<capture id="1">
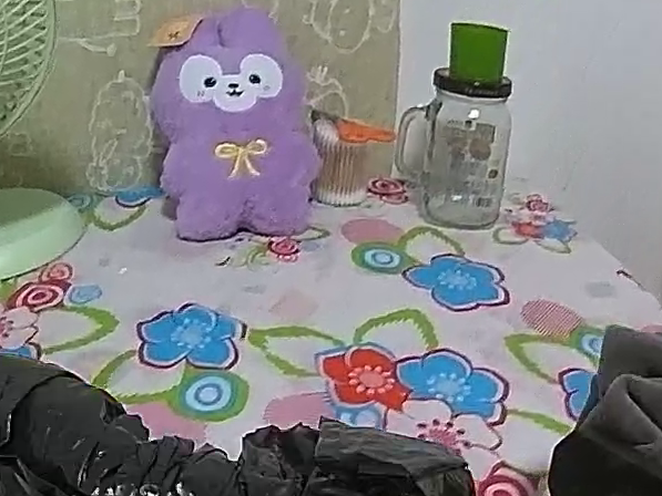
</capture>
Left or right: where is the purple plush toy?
Left.

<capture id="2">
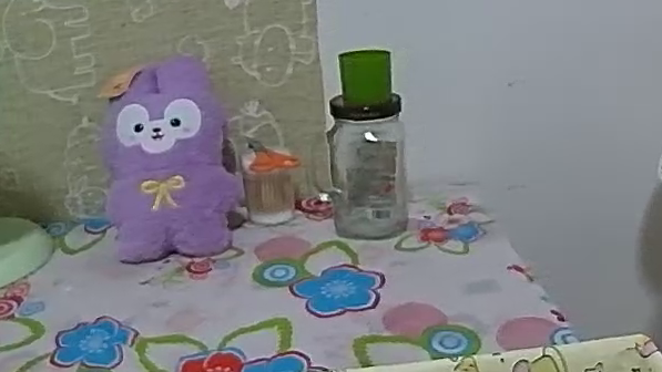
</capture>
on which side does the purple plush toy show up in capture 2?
Left.

